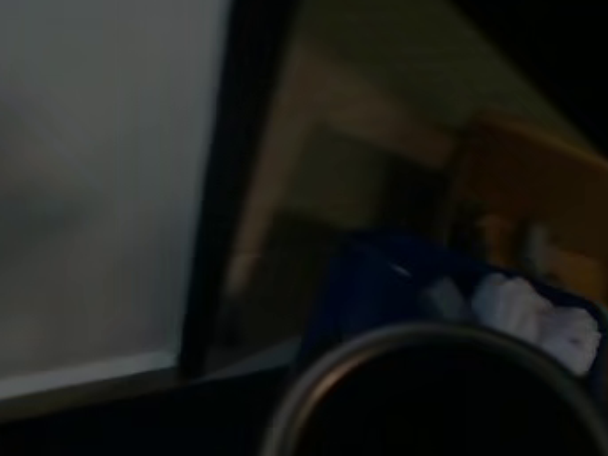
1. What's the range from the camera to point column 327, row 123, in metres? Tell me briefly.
Along the camera's viewing axis, point column 327, row 123 is 0.978m out.
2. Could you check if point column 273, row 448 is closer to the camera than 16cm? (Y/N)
Y
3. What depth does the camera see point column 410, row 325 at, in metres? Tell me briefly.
Point column 410, row 325 lies at roughly 0.081m from the camera.
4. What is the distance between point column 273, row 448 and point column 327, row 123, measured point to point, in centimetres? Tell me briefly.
The actual distance between point column 273, row 448 and point column 327, row 123 is close to 92.3cm.
